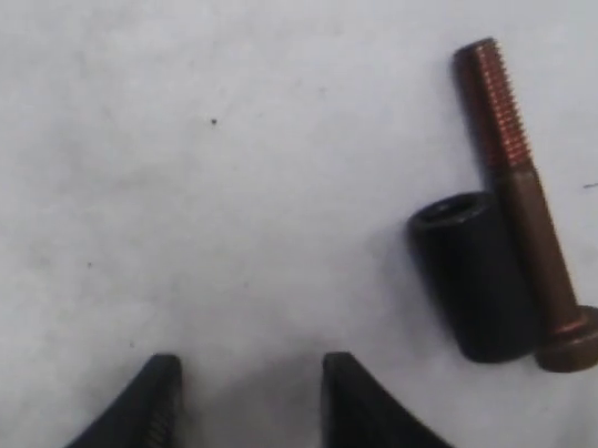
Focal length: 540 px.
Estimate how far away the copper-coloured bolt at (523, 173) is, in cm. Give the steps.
Physical size: about 7.3 cm
Opposite edges: (486, 40), (580, 370)
Size in the image = sqrt((580 - 486)^2 + (370 - 40)^2) = 343 px
Depth = focal length * physical size / size in the image = 540 * 7.3 / 343 = 11.5 cm
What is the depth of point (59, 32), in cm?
10.7
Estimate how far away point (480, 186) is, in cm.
12.5
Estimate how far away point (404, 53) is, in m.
0.117
